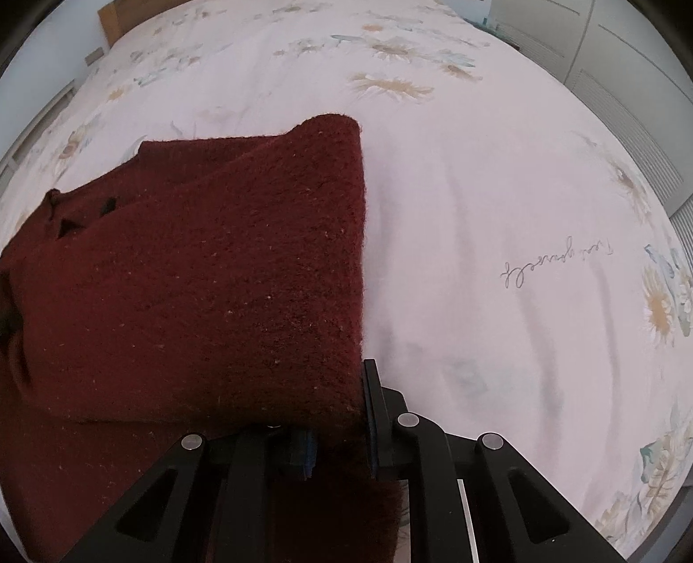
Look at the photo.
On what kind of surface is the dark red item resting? It is resting on a pale sheet with a floral pattern, which appears to cover a bed.
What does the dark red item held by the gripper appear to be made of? It appears to be made of a soft, slightly fuzzy fabric.
How far back from the lens is the sweater seen at column 194, row 281? 11.7 cm.
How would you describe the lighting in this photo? Rather dim and soft
